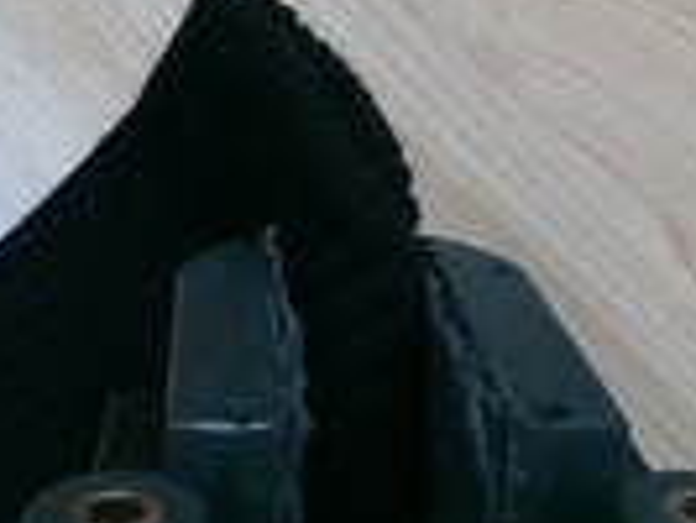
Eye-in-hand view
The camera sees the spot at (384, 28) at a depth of 21.2 cm.
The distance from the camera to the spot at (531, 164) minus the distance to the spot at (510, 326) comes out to 11.3 cm.
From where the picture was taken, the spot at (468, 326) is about 8.9 cm away.
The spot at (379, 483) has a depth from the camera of 9.4 cm.
